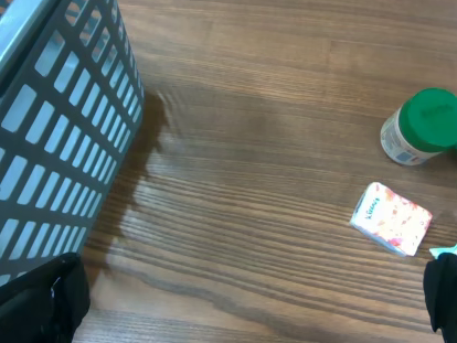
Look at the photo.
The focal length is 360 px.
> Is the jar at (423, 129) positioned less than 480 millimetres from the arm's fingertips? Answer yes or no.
Yes.
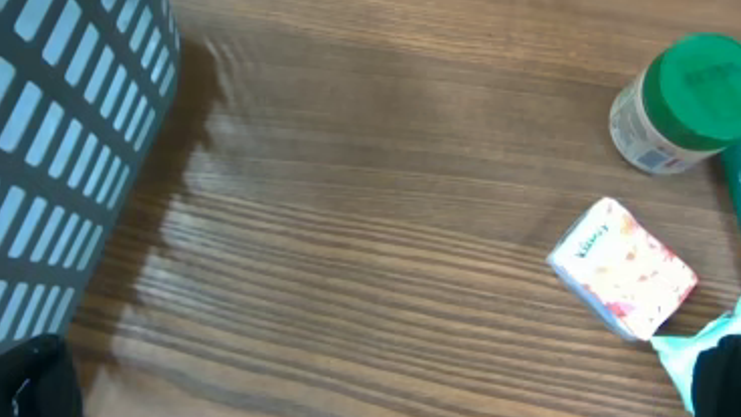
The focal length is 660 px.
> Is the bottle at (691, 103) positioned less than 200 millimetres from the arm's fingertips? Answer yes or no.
No.
